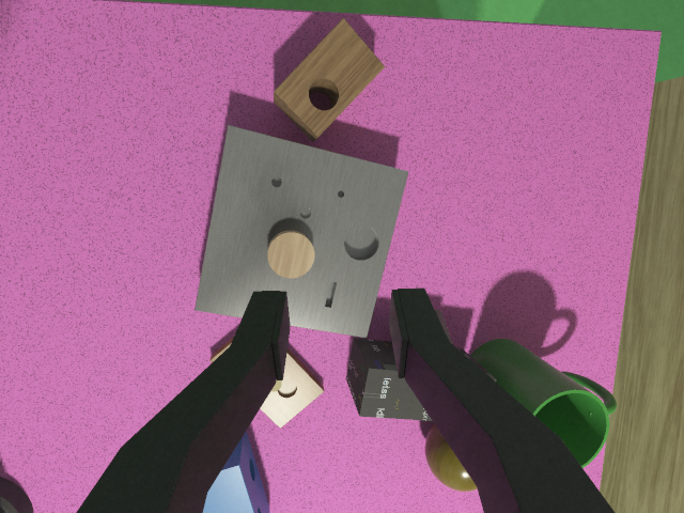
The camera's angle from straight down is 15 deg.
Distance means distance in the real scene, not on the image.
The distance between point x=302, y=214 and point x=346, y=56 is 13 centimeters.
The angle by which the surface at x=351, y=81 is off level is 0 deg.
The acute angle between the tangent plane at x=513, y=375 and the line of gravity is 0 deg.
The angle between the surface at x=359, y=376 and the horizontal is 90 deg.
